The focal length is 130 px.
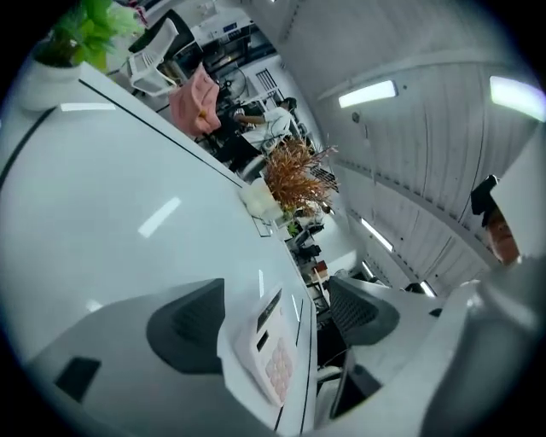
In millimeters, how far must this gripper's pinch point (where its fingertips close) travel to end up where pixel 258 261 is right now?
168

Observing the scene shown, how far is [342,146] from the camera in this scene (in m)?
2.876

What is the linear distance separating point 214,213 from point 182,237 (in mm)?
89

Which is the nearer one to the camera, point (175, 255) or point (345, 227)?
point (175, 255)

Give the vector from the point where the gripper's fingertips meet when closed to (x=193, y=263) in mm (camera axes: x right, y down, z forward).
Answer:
(-98, -3, 12)

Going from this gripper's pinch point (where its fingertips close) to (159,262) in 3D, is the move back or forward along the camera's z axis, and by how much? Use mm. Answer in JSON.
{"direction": "back", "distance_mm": 22}

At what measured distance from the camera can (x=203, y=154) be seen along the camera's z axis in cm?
26.8

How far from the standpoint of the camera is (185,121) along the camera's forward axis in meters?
1.121

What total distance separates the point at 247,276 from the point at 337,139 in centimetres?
377.5

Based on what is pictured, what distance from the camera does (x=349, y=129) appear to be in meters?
2.251

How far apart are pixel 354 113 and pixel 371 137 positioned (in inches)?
21.71

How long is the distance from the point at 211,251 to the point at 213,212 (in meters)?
0.079

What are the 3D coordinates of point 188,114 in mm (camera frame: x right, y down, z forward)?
(-979, -1140, 1057)

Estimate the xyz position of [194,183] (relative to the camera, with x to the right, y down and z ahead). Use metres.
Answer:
(-0.138, -0.055, 0.192)

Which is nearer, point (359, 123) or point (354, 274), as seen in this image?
point (359, 123)

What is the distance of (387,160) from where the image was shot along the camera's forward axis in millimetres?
1773

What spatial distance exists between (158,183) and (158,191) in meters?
0.014

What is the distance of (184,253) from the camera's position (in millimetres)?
118

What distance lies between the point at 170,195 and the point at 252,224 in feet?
0.738

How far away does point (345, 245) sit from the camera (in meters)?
3.579

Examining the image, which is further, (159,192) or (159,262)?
(159,192)

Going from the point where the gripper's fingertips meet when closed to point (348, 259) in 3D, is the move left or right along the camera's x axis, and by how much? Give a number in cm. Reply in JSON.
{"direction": "right", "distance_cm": 213.7}

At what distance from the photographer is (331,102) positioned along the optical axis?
2161 mm

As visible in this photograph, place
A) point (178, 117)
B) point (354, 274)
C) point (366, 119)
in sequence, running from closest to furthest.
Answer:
point (178, 117) → point (366, 119) → point (354, 274)

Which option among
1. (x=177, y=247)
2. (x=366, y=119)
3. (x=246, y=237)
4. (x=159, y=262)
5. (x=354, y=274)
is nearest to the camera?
(x=159, y=262)

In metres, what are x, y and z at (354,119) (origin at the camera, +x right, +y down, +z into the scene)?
(1.478, -1.858, 1.894)

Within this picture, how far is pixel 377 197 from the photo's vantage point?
7.987 ft
